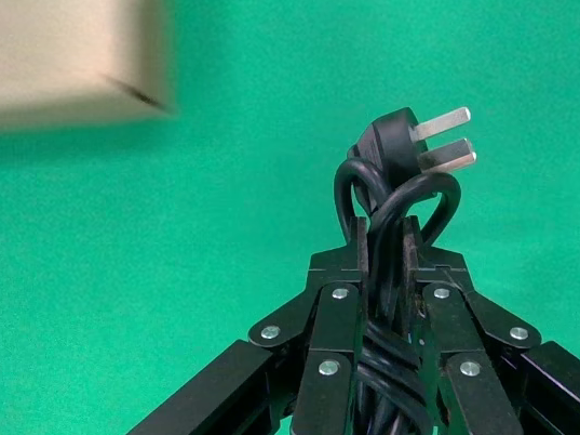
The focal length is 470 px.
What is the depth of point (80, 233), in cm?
31.7
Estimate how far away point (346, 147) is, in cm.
30.0
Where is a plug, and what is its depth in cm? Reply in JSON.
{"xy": [389, 144], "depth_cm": 16.2}
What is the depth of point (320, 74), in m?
0.30
